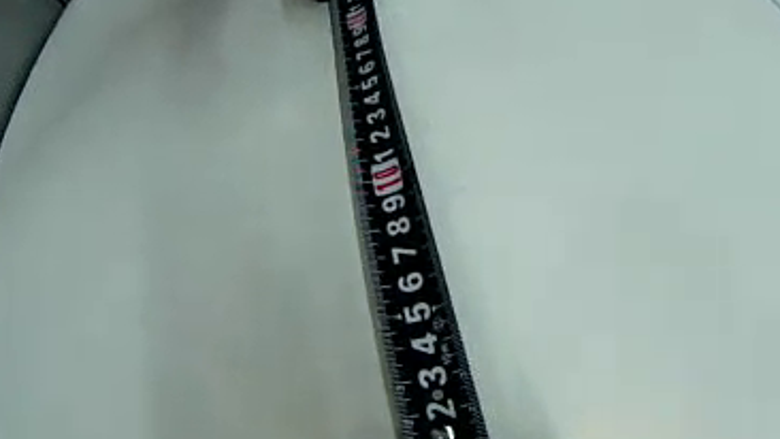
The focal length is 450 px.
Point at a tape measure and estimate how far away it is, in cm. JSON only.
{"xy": [442, 433], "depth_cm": 11.5}
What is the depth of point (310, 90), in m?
0.186
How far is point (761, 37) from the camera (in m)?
0.209
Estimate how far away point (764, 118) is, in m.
0.181
